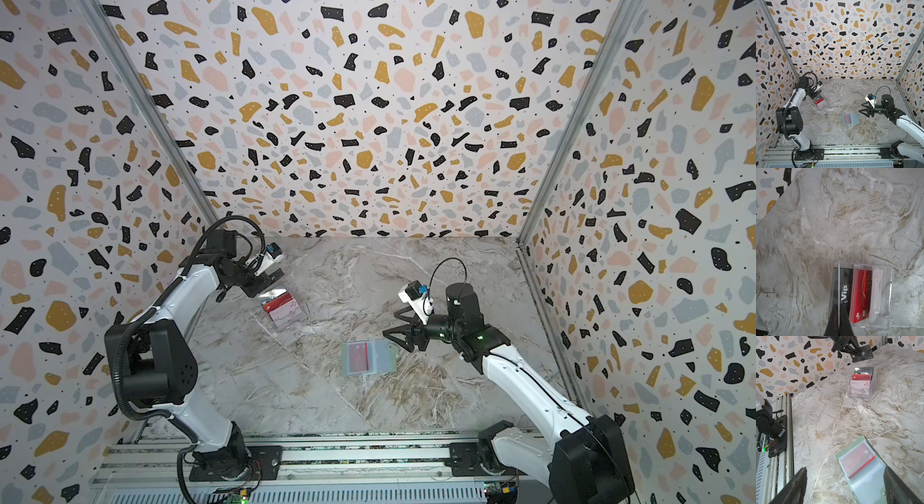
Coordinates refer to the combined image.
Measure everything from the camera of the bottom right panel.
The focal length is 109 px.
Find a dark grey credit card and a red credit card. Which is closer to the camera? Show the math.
Dark grey credit card: pixel (863, 353), depth ≈ 40.5 cm
Red credit card: pixel (857, 459), depth ≈ 29.8 cm
Compare the depths: 29.8 < 40.5
Closer: red credit card
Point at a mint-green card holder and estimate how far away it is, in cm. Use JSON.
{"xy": [867, 482], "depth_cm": 26.0}
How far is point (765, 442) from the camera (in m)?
0.467
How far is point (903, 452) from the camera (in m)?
0.285
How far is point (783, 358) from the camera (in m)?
0.605
